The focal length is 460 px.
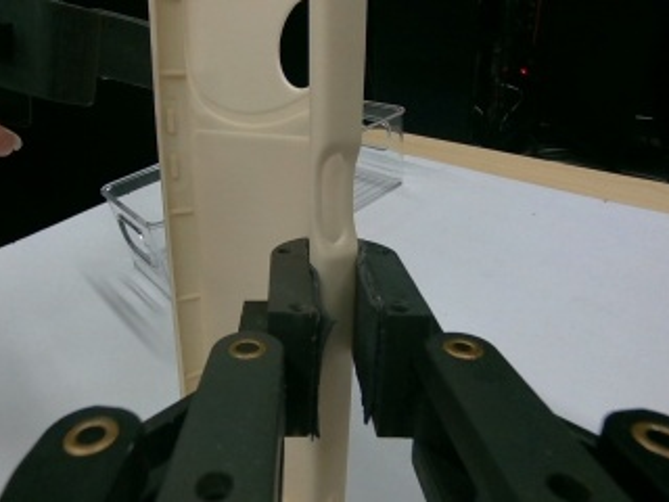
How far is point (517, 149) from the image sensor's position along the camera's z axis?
195.4cm

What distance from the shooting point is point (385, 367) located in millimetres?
77

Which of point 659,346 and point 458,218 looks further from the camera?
point 458,218

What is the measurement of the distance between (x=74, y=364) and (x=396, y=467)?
212mm

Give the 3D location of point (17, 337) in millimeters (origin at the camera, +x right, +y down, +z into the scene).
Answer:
(-230, 63, 309)

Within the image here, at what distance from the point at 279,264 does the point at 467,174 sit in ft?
1.298

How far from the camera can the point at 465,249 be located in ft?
1.154

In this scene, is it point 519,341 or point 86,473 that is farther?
point 519,341

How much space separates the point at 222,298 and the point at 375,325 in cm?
8.5

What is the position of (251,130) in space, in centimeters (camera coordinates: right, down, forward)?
(-2.1, -3.1, 11.5)

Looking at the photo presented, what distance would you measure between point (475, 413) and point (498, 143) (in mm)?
1992

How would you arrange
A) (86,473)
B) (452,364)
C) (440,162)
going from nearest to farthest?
(86,473) < (452,364) < (440,162)

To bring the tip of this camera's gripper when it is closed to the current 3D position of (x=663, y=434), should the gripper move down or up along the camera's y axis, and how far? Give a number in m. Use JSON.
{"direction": "down", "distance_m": 0.017}

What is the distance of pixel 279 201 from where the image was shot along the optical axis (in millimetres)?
118

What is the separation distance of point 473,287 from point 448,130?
1525mm

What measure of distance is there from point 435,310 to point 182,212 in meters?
0.201

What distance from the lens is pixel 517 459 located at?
2.02 inches

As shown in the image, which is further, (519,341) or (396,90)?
(396,90)

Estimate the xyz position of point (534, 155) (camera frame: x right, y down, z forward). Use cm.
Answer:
(82.0, -39.4, 195.8)

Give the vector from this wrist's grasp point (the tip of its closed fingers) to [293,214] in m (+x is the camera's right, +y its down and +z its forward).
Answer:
(-0.009, -0.016, 0.004)

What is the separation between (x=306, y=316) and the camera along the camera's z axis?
0.075 meters

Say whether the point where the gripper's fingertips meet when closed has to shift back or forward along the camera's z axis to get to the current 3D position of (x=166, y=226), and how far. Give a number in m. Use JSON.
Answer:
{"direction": "forward", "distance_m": 0.026}

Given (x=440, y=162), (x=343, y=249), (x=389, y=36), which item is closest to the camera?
(x=343, y=249)

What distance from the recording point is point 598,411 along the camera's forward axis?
230 millimetres

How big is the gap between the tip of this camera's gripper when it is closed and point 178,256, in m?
0.059

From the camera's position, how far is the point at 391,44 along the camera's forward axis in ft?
5.357

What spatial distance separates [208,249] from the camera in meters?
0.144
